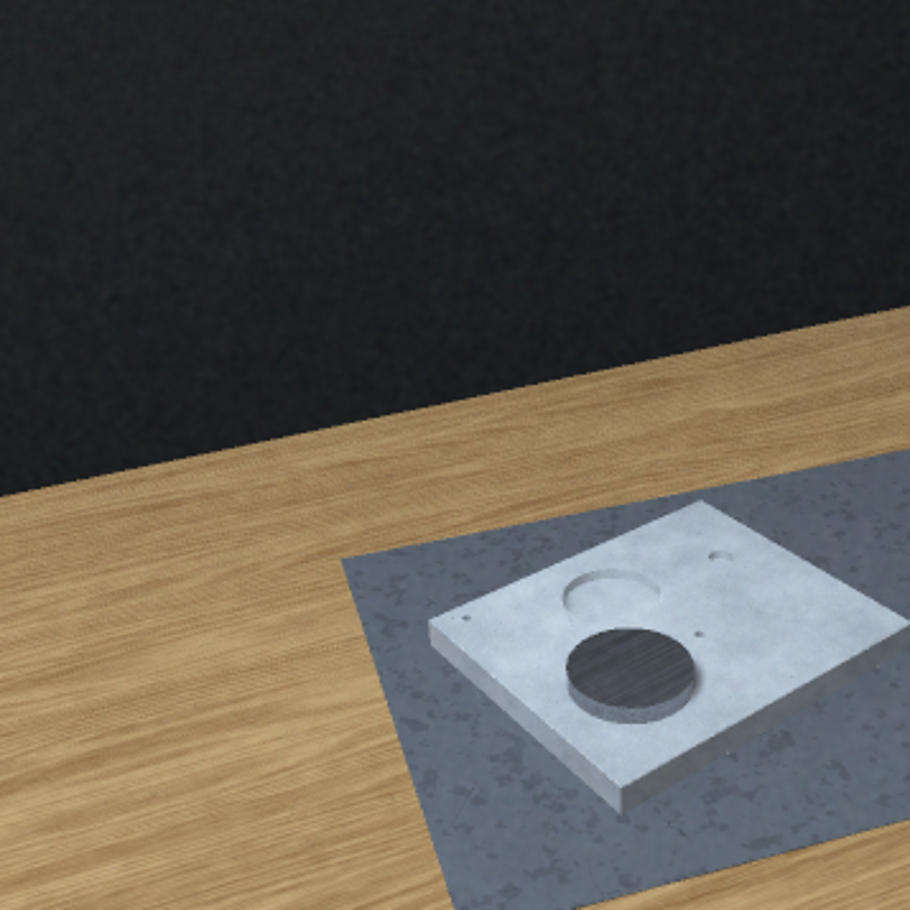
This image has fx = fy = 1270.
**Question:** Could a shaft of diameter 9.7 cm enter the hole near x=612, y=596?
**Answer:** No.

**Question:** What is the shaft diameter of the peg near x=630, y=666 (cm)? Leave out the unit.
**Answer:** 5.3

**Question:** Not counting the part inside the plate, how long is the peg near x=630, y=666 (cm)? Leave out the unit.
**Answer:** 0.8

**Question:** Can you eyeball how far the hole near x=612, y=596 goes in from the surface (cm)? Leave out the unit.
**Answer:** 0.5

